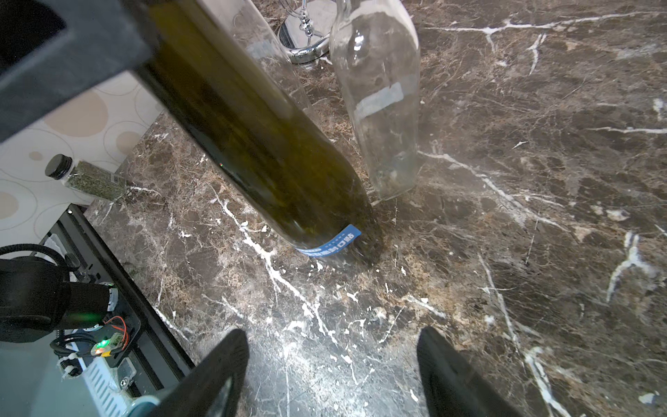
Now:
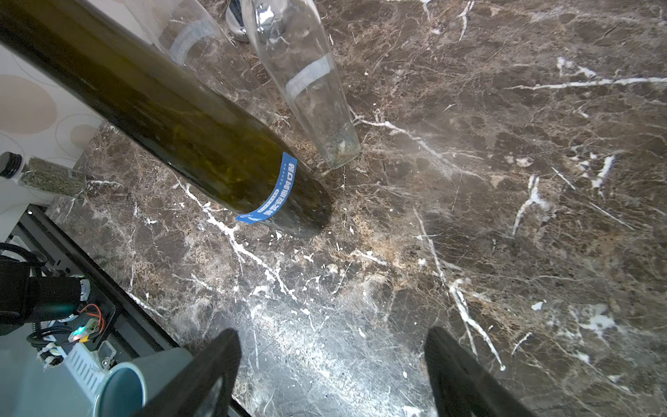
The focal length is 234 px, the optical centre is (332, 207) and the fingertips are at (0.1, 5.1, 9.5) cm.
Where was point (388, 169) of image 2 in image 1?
[448, 207]
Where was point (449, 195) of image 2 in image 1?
[521, 244]
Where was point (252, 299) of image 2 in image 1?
[287, 335]
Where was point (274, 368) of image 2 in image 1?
out of view
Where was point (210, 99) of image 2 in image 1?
[288, 113]
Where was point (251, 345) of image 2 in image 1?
[282, 389]
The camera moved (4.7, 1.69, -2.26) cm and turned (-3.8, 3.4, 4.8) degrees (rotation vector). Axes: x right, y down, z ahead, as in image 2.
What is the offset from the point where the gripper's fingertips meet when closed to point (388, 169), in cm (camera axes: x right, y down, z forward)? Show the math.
Match in image 1: (448, 207)
Lens distortion: small
Without the rotation = (448, 207) rotated by (3.8, -3.4, -4.8) degrees = (431, 183)
Disparity in x = 431 - 388 = 43 px
Pixels from centre = 431 - 332 = 99 px
Depth = (focal length × move right - pixels from centre × move ahead) / disparity = (234 × 4.7 - 99 × (-2.26)) / 43 = (1099.8 - (-223.74)) / 43 = 1323.54 / 43 = 30.8 cm
Right of the camera ≈ 7.4 cm
Down from the camera ≈ -4.6 cm
From the fingertips = (right, down, depth) - fingertips = (7.4, -4.6, 30.8) - (0.1, 5.1, 9.5) = (7.3, -9.7, 21.3) cm
Between the fingers? no
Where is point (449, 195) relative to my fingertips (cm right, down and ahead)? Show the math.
Match in image 1: (521, 244)
Lens distortion: small
Without the rotation = (521, 244) rotated by (3.8, -3.4, -4.8) degrees = (500, 212)
Disparity in x = 500 - 449 = 51 px
Pixels from centre = 500 - 332 = 168 px
Depth = (focal length × move right - pixels from centre × move ahead) / disparity = (234 × 4.7 - 168 × (-2.26)) / 51 = (1099.8 - (-379.68)) / 51 = 1479.48 / 51 = 29.0 cm
Right of the camera = (x - centre x) × depth / focal length = (449 - 332) × 29.0 / 234 = 14.5 cm
Down from the camera = (y - centre y) × depth / focal length = (195 - 207) × 29.0 / 234 = -1.5 cm
From the fingertips = (right, down, depth) - fingertips = (14.5, -1.5, 29.0) - (0.1, 5.1, 9.5) = (14.4, -6.6, 19.5) cm
Between the fingers? no
